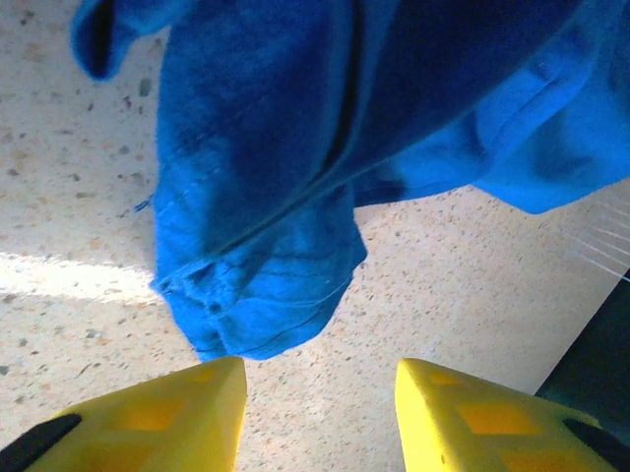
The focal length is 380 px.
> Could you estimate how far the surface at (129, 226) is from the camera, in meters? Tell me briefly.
It's 0.128 m away.
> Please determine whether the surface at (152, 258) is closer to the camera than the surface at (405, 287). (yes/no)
Yes
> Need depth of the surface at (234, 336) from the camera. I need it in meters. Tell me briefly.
Depth: 0.141 m.
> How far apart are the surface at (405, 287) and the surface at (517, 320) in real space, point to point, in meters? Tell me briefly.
Looks like 0.226 m.
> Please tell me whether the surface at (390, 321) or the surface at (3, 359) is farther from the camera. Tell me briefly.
Farther: the surface at (390, 321)
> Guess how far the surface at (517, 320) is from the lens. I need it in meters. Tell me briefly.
About 0.398 m.
